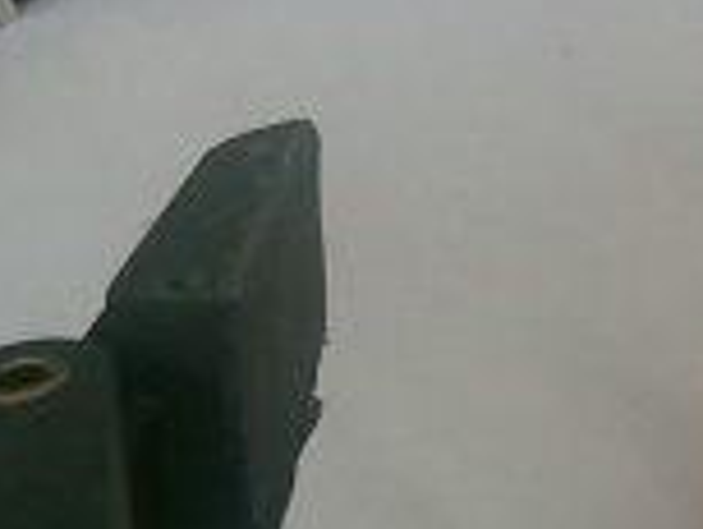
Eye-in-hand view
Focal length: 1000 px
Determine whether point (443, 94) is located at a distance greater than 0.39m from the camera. no
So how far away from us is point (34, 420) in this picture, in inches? 2.8in, roughly.
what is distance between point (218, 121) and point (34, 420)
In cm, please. Close to 19.2cm.
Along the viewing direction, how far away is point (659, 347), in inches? The camera is 7.9in from point (659, 347).
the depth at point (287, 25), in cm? Its depth is about 27.2cm.
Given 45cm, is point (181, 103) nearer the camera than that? yes
